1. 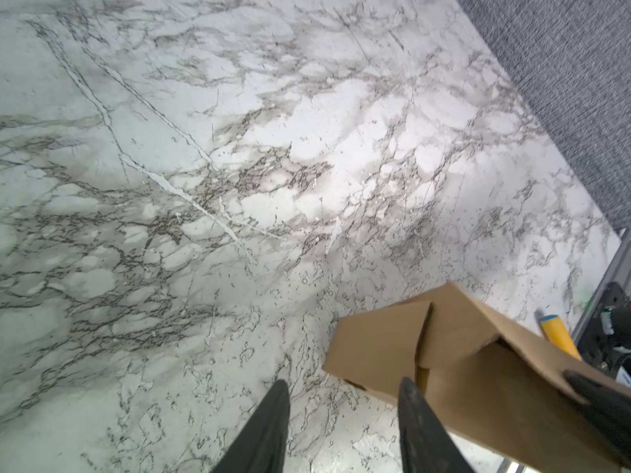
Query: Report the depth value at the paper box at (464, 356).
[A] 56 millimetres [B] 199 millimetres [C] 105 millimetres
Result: [C]
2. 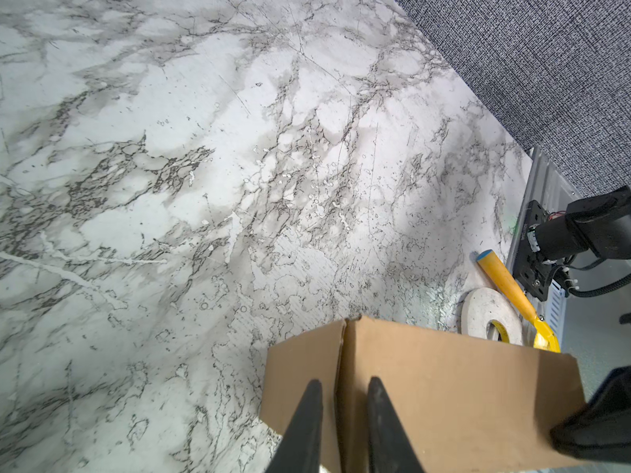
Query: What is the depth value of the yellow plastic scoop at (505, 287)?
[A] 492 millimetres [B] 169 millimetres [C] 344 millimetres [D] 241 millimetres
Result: [C]
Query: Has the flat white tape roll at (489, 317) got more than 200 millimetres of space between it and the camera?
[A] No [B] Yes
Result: [B]
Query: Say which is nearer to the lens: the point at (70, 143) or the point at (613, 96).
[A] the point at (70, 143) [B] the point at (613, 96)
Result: [A]
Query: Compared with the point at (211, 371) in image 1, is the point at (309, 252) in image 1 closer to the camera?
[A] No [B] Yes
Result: [A]
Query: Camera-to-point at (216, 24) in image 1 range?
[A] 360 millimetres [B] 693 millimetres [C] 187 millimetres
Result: [A]
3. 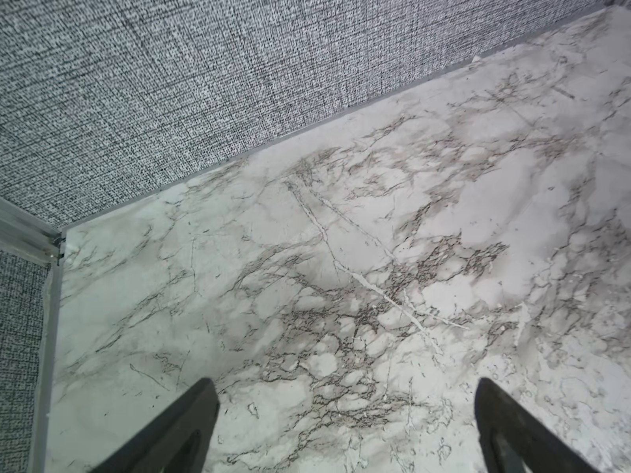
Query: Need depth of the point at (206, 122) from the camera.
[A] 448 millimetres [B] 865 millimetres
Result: [A]
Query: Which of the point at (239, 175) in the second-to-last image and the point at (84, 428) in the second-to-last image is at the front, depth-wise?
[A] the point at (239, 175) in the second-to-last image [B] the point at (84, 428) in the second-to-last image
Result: [B]
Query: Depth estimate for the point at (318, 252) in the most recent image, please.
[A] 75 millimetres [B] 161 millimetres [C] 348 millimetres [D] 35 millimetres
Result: [C]
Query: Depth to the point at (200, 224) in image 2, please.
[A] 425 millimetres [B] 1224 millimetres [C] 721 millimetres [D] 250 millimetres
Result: [D]
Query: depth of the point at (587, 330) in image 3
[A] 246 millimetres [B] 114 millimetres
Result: [A]
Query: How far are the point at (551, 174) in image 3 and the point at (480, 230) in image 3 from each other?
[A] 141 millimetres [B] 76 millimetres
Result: [A]
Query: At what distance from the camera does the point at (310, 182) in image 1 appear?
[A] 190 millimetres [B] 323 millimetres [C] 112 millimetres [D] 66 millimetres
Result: [B]
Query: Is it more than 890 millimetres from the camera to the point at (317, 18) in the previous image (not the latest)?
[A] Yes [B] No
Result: [B]
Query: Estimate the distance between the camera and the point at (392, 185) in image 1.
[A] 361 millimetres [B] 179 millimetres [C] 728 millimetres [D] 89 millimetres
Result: [A]
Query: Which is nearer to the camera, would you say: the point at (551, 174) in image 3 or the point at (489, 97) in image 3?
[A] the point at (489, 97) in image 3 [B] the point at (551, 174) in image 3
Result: [B]
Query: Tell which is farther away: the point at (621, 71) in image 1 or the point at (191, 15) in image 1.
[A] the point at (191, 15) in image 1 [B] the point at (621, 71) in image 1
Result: [B]
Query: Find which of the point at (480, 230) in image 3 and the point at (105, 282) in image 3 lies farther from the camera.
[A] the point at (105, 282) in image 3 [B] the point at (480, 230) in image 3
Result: [A]
